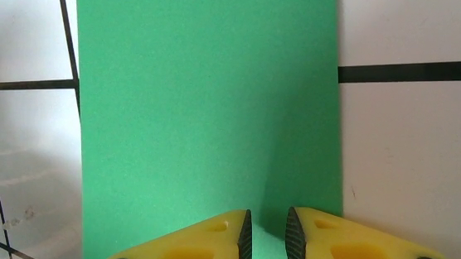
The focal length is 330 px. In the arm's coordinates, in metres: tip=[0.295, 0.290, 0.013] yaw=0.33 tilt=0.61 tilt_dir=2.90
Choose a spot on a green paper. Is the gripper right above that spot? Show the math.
Green paper: pixel (207, 10)
Going straight down, the gripper lands at: (274, 223)
Offset right in the picture ≈ -0.020 m
Offset up in the picture ≈ 0.061 m
Picture right, in the arm's axes = (cos(yaw), sin(yaw)) = (cos(0.33), sin(0.33)) = (0.946, 0.324)
Picture up, in the arm's axes = (-sin(yaw), cos(yaw)) = (-0.324, 0.946)
Move = offset right * picture right + offset up * picture up = -0.020 * (0.946, 0.324) + 0.061 * (-0.324, 0.946) = (-0.039, 0.051) m
New position = tip + move = (0.295, 0.290) + (-0.039, 0.051) = (0.256, 0.341) m
Distance to move = sqrt((-0.039)^2 + 0.051^2) = 0.064 m
Lined up (within 0.02 m)? 0.064 >= 0.02, so no
